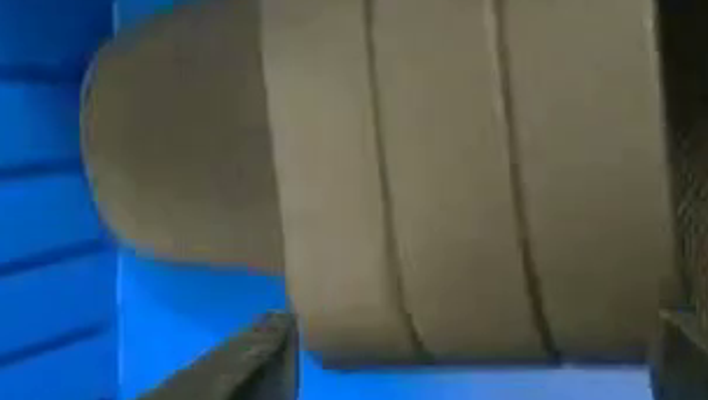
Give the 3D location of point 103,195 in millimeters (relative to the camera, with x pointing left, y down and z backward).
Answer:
(79, -1, -248)

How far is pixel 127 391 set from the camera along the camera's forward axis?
30.2 centimetres

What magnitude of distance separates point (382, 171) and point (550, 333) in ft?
0.139

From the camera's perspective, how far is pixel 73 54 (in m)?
0.266

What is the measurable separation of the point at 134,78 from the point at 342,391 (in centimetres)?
11.2

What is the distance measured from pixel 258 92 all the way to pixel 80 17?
102 mm

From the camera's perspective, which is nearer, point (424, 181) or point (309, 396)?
point (424, 181)

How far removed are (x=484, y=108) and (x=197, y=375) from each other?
2.68 inches

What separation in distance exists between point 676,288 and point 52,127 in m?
0.214

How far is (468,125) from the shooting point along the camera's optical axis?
12.9 cm

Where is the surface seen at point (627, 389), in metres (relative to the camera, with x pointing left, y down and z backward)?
(-0.065, 0.045, -0.175)

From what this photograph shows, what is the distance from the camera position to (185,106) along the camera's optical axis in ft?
0.707

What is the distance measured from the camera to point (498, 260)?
0.133 meters

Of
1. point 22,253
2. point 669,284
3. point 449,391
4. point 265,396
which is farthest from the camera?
point 22,253

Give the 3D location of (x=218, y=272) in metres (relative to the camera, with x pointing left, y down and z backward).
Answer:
(0.045, 0.025, -0.260)

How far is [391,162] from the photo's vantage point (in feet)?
0.449

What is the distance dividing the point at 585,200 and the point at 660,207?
0.039ft

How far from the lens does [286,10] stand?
0.475ft

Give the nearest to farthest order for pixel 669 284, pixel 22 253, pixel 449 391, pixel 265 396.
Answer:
pixel 265 396 < pixel 669 284 < pixel 449 391 < pixel 22 253

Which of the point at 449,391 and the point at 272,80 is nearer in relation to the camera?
the point at 272,80

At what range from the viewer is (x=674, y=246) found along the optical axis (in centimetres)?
12.0

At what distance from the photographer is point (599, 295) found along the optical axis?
0.127m

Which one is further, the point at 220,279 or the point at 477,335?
the point at 220,279
